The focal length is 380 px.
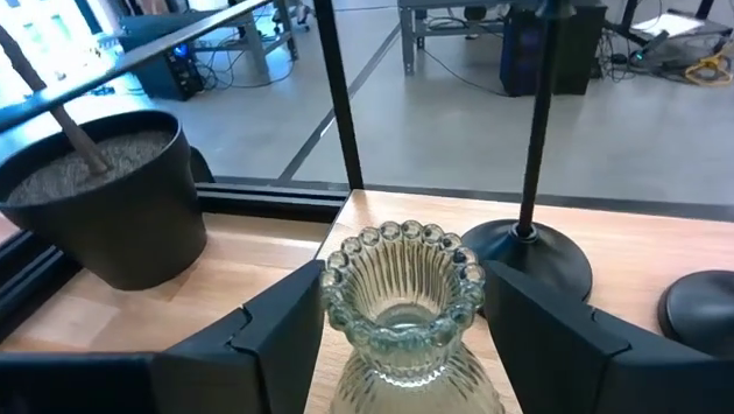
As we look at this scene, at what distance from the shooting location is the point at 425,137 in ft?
6.898

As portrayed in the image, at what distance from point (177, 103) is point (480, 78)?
238.3 cm

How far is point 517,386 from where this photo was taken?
0.085 metres

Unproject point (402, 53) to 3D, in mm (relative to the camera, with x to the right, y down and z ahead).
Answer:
(302, -1309, 3211)

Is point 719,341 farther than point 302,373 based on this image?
Yes

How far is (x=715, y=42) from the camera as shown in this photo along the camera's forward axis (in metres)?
2.348

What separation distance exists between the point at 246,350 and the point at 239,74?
12.136 feet

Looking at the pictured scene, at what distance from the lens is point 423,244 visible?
10.4cm

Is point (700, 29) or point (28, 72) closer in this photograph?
point (28, 72)

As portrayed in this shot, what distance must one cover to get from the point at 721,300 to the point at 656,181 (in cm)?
177.3

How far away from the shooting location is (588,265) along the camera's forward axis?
7.53 inches

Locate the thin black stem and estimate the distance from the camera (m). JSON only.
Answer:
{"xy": [538, 125], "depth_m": 0.143}

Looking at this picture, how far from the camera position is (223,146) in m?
2.372

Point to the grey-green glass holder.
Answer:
[401,302]

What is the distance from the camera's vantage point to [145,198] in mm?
249

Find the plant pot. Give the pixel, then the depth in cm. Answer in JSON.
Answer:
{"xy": [99, 196], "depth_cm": 22.5}

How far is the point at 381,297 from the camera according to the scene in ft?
0.364

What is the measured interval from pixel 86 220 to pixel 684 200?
1.877 m

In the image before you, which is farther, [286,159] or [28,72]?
[286,159]

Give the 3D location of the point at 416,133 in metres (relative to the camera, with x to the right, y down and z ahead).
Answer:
(0.280, -0.416, 2.140)
